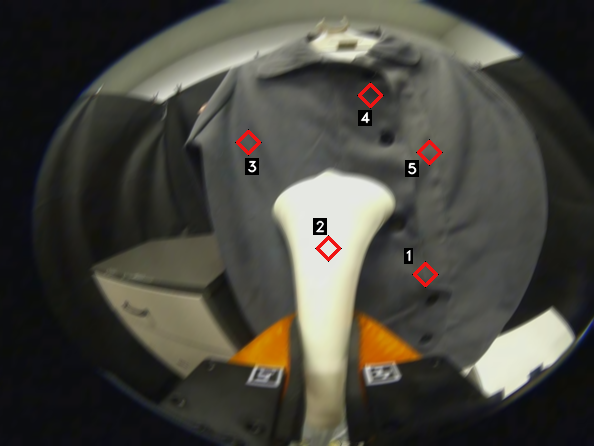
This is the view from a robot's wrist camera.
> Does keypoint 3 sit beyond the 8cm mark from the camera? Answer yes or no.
Yes.
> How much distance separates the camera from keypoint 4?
16.2cm.
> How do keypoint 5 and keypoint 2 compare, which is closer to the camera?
Keypoint 2.
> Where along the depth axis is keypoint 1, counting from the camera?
16.8cm.
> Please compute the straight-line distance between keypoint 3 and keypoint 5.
18.9cm.
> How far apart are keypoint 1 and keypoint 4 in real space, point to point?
22.3cm.
